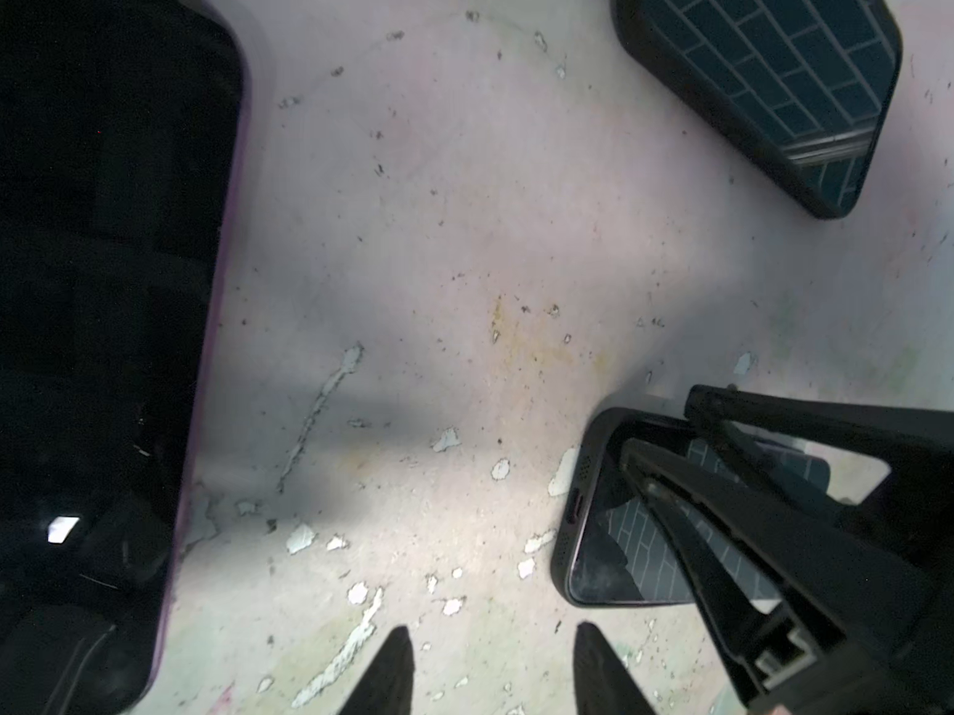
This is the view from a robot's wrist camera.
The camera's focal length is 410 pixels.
The arm brings its fingertips to the purple-rimmed phone at x=63, y=352 by translating the gripper 8.3 cm to the left, 6.0 cm up and 1.7 cm forward.
